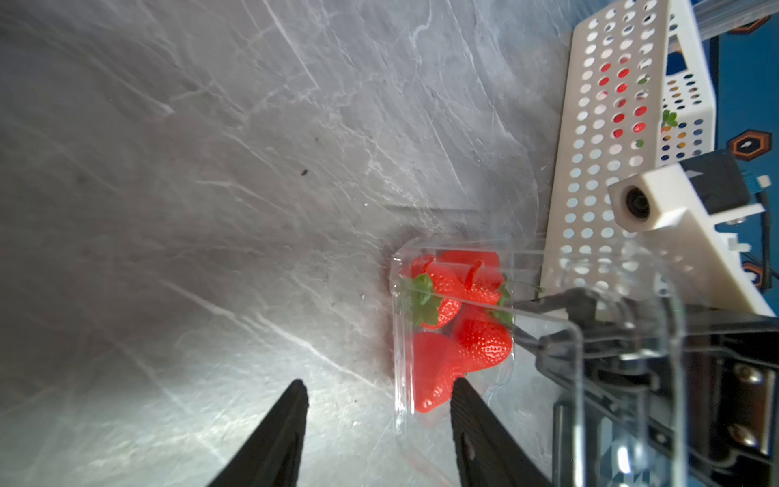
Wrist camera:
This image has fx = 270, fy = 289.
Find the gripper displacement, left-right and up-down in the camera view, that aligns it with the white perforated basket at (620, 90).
8.9 in to the right, then 3.5 in up
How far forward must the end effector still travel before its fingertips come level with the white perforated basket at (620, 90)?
8.9 in
